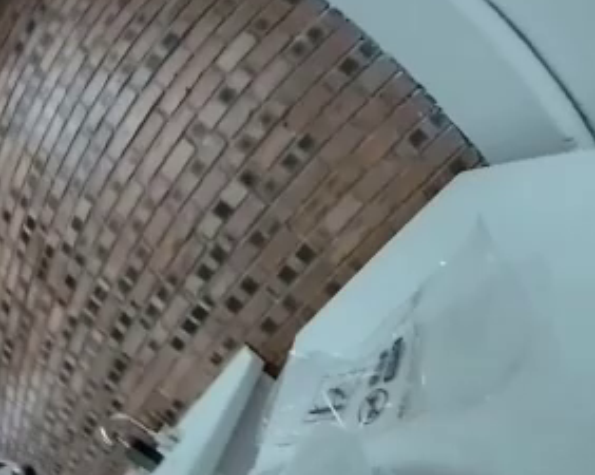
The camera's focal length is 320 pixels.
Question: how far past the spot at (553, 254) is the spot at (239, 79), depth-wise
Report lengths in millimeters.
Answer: 624 millimeters.

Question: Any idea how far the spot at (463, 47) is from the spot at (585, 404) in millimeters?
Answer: 576 millimeters.

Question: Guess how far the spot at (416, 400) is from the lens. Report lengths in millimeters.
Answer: 224 millimeters.

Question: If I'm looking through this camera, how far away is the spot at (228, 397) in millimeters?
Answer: 707 millimeters.

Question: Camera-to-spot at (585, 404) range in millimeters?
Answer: 105 millimeters.

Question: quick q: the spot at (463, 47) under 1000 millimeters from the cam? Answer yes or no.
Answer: Yes.

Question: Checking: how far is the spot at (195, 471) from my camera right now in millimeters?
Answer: 476 millimeters.

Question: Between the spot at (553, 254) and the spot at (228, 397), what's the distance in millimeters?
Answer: 727 millimeters.

